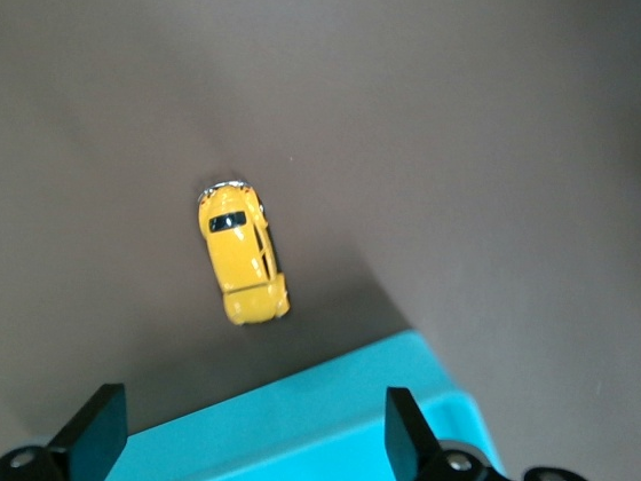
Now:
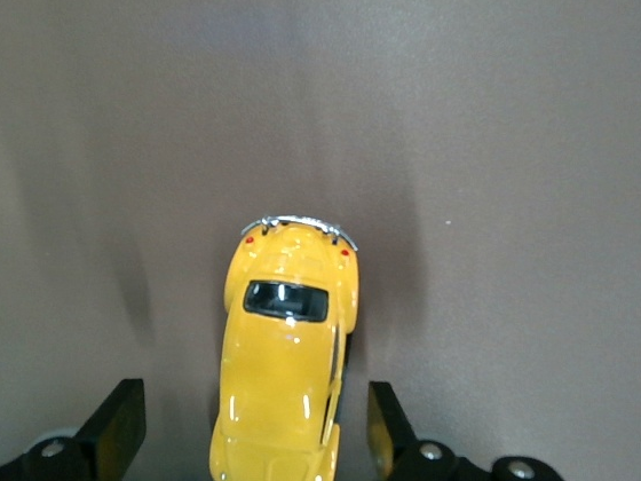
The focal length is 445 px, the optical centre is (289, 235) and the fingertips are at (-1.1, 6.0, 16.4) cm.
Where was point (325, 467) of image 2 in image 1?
[281, 294]
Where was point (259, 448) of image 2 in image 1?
[245, 295]
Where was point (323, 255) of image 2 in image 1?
[237, 196]
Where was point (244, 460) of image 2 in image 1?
[241, 304]
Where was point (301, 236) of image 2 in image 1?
[225, 191]
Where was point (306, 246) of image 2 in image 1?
[228, 195]
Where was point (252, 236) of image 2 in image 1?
[203, 200]
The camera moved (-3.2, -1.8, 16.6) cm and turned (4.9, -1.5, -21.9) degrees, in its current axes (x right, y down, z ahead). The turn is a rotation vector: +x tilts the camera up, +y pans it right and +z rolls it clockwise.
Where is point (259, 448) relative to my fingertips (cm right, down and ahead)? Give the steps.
In image 1: (245, 295)
Lens distortion: small
Without the rotation = (245, 295) rotated by (-4.9, 1.5, 21.9) degrees = (229, 314)
Parallax in y = 314 - 448 = -134 px
Pixels from centre = 314 - 235 = 79 px
Depth = (focal length · move down - pixels from centre · move ahead) / parallax = (445 · (-1.8) - 79 · 16.6) / (-134) = (-801 - 1311.4) / (-134) = -2112.4 / (-134) = 15.8 cm
Right of the camera = (x - centre x) · depth / focal length = (259 - 289) · 15.8 / 445 = -1.1 cm
Down from the camera = (y - centre y) · depth / focal length = (448 - 235) · 15.8 / 445 = 7.6 cm
From the fingertips = (right, down, depth) - fingertips = (-1.1, 7.6, 15.8) - (-1.1, 6.0, 16.4) = (0.0, 1.6, -0.6) cm
Between the fingers? maybe
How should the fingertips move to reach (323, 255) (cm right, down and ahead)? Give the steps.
In image 1: (237, 196)
Lens distortion: small
Without the rotation = (237, 196) rotated by (-4.9, 1.5, 21.9) degrees = (260, 219)
Parallax in x = 260 - 323 = -63 px
Pixels from centre = 260 - 289 = -29 px
Depth = (focal length · move right - pixels from centre · move ahead) / parallax = (445 · (-3.2) - (-29) · 16.6) / (-63) = (-1424 - (-481.4)) / (-63) = -942.6 / (-63) = 15.0 cm
Right of the camera = (x - centre x) · depth / focal length = (323 - 289) · 15.0 / 445 = 1.1 cm
Down from the camera = (y - centre y) · depth / focal length = (255 - 235) · 15.0 / 445 = 0.7 cm
From the fingertips = (right, down, depth) - fingertips = (1.1, 0.7, 15.0) - (-1.1, 6.0, 16.4) = (2.2, -5.3, -1.4) cm
Between the fingers? no
